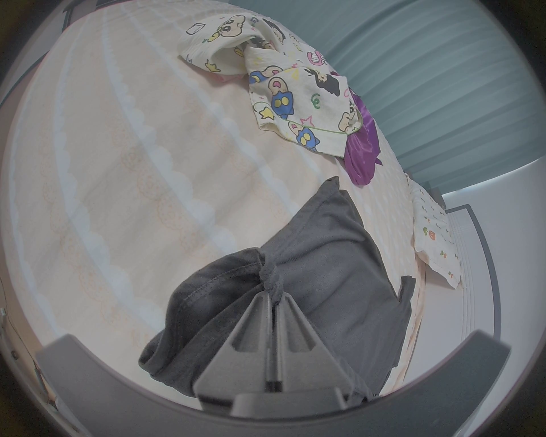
<question>Distance of the spot at pixel column 256, row 153 from the lens? Give it in inches.</question>
<answer>I'd say 5.8 inches.</answer>
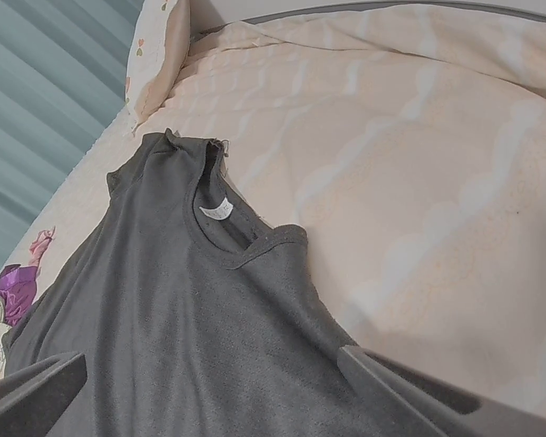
<question>Distance of the spot at pixel column 371, row 181 from the lens? Give it in inches.</question>
<answer>I'd say 6.4 inches.</answer>
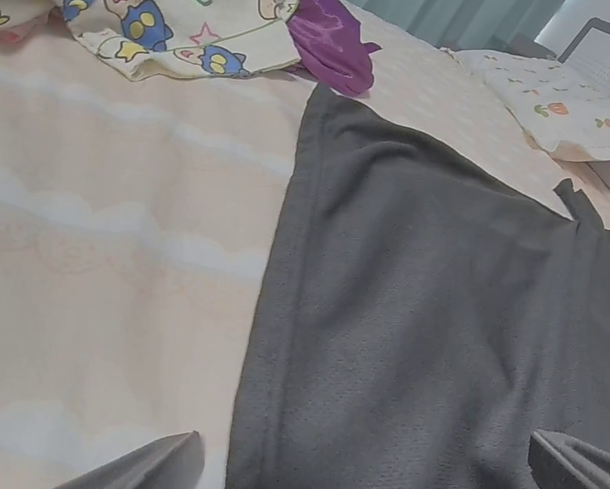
<question>Distance of the spot at pixel column 507, row 128 from the lens? Give it in inches.</question>
<answer>I'd say 23.6 inches.</answer>
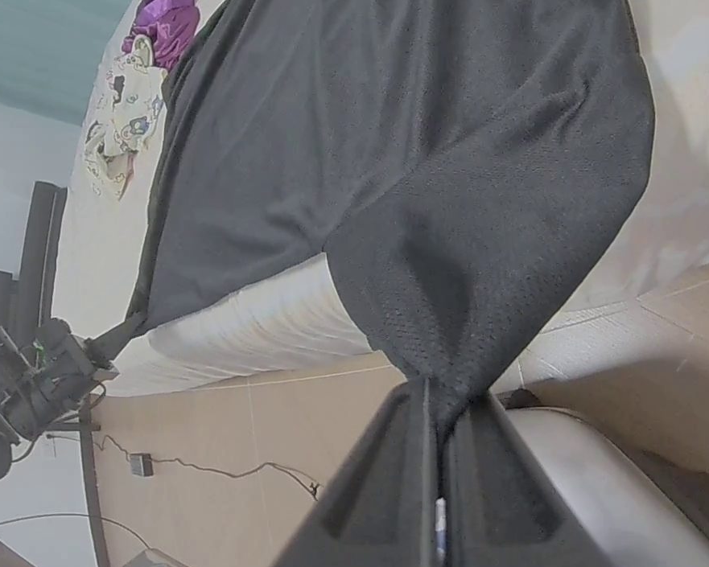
<question>Distance of the spot at pixel column 678, row 461 from the lens? Give it in inches.</question>
<answer>I'd say 17.1 inches.</answer>
